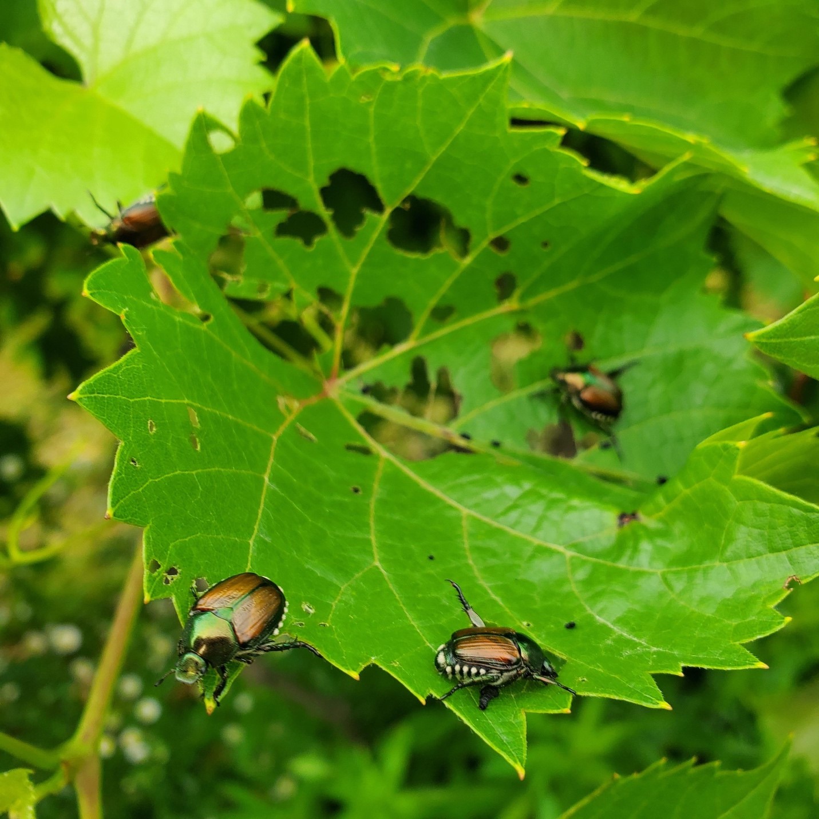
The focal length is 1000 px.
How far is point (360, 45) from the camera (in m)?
0.10
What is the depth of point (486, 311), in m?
0.11
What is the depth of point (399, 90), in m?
0.09
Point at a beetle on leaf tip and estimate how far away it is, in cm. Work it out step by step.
Location: (232, 627)
Edges: (157, 683), (281, 590)
Size in the image = √((281 − 157)² + (683 − 590)²) = 155 px
True size ≈ 1.3 cm
Depth = focal length × true size ÷ size in the image = 1000 × 1.3 ÷ 155 = 8.4 cm
